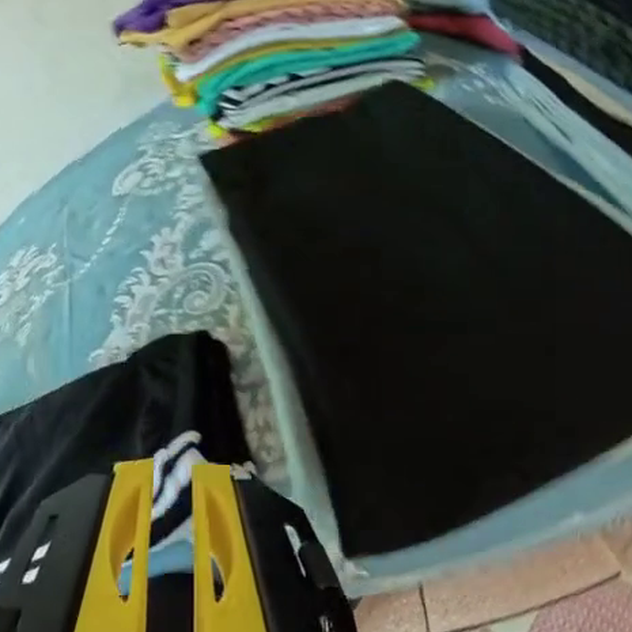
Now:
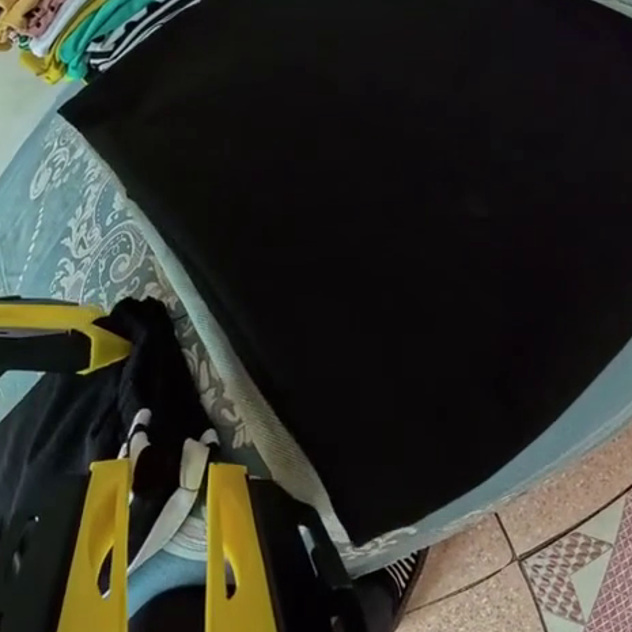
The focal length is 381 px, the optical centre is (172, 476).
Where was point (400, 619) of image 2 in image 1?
out of view
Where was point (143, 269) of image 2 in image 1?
[218, 313]
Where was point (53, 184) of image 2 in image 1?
[141, 190]
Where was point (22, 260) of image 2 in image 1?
[92, 248]
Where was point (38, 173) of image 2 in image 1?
[126, 171]
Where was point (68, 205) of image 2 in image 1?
[154, 220]
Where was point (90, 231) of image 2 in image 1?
[173, 255]
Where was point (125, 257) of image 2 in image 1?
[203, 295]
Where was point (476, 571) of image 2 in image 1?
out of view
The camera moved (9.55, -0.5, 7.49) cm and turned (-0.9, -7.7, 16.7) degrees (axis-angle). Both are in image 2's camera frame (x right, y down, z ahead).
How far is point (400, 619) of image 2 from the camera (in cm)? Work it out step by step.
Match in image 1: out of view, so can't triangulate
Depth by eye ≈ 83.6 cm
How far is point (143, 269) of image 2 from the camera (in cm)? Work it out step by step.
Match in image 1: (218, 313)
Lens distortion: too large to triangulate
Depth by eye ≈ 40.9 cm
